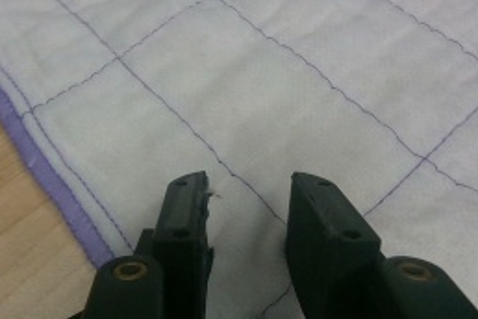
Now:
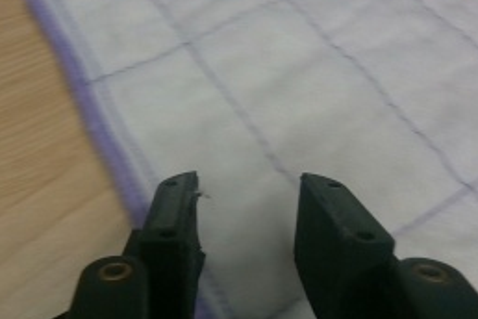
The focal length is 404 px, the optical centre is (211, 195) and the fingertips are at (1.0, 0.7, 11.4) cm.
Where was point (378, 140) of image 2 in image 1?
[327, 126]
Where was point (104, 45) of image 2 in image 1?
[31, 74]
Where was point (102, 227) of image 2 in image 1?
[30, 250]
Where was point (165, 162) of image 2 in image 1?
[112, 186]
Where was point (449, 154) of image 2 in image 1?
[399, 129]
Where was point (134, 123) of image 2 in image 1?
[74, 151]
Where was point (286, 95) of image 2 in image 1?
[227, 96]
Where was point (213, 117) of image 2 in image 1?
[156, 131]
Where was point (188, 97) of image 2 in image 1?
[126, 114]
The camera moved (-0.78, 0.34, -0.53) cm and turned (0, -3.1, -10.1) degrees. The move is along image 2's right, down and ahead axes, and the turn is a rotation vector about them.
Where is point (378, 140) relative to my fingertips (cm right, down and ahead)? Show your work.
Match in image 1: (327, 126)
Lens distortion: small, but the shift is too small to rely on once the turn is undone
Estimated depth ≈ 13.2 cm
Right of the camera = (x - centre x) × depth / focal length = (378 - 211) × 13.2 / 404 = 5.5 cm
Down from the camera = (y - centre y) × depth / focal length = (140 - 195) × 13.2 / 404 = -1.8 cm
From the fingertips = (right, down, depth) - fingertips = (5.5, -1.8, 13.2) - (1.0, 0.7, 11.4) = (4.5, -2.5, 1.8) cm
If I closed now, would that point be between the fingertips? no
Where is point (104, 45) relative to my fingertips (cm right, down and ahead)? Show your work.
Match in image 1: (31, 74)
Lens distortion: small
With the camera's turn undone = (31, 74) rotated by (0, 3.1, 10.1) degrees = (80, 49)
Shift in x = 80 - 104 = -24 px
Pixels from centre = 80 - 211 = -131 px
Depth = (focal length × move right - pixels from centre × move ahead) / shift = (404 × (-0.78) - (-131) × (-0.53)) / (-24) = (-315.12 - 69.43) / (-24) = -384.55 / (-24) = 16.0 cm
Right of the camera = (x - centre x) × depth / focal length = (104 - 211) × 16.0 / 404 = -4.2 cm
Down from the camera = (y - centre y) × depth / focal length = (45 - 195) × 16.0 / 404 = -5.9 cm
From the fingertips = (right, down, depth) - fingertips = (-4.2, -5.9, 16.0) - (1.0, 0.7, 11.4) = (-5.2, -6.6, 4.6) cm
If I closed now, would that point be between the fingertips? no
